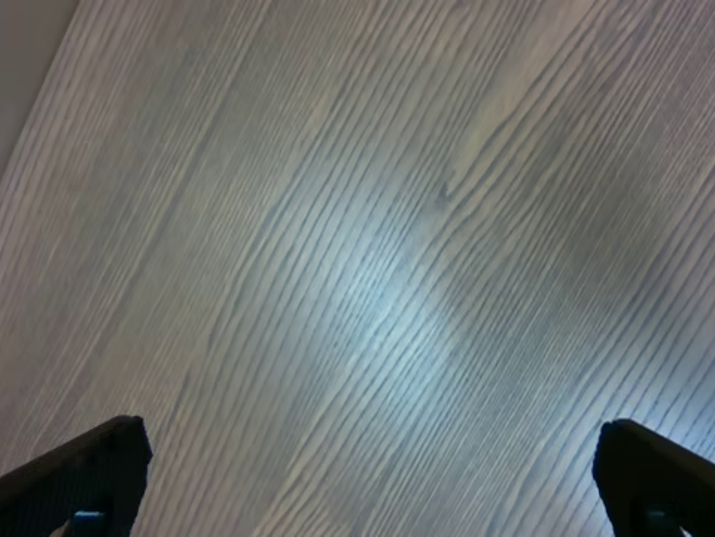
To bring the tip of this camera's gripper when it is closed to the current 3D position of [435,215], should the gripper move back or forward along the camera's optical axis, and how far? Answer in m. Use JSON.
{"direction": "forward", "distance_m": 0.293}

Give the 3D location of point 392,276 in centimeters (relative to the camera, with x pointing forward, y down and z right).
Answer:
(39.6, 0.7, 2.9)

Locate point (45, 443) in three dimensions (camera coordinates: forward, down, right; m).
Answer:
(0.467, 0.167, -0.298)

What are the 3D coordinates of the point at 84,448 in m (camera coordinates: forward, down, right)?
(0.077, 0.028, -0.043)

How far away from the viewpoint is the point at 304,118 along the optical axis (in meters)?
0.407

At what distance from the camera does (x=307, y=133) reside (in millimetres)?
407

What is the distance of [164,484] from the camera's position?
0.443m

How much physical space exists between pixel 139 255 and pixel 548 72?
380 mm

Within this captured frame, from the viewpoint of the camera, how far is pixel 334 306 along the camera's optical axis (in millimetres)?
407

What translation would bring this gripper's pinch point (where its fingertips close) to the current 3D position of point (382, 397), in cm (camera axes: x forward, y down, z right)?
(30.6, 7.2, 1.8)

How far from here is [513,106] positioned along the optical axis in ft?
1.227

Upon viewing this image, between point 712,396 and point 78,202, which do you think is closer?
point 712,396

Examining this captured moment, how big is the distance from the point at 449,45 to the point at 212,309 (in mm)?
297

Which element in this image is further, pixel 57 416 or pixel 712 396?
pixel 57 416

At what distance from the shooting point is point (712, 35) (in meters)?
0.345

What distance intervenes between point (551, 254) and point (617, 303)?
6.2cm

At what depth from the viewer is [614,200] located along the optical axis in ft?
1.186

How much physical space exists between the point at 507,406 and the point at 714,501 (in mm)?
337

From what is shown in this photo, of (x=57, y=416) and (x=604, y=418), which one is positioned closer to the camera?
(x=604, y=418)

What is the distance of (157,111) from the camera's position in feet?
1.422

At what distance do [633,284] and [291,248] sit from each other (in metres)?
0.273

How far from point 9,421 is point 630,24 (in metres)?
0.648

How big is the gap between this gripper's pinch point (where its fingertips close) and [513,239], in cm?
31.2

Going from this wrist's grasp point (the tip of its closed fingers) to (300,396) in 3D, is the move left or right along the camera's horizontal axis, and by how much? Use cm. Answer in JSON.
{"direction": "left", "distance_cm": 5.1}

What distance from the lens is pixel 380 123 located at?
0.395 metres
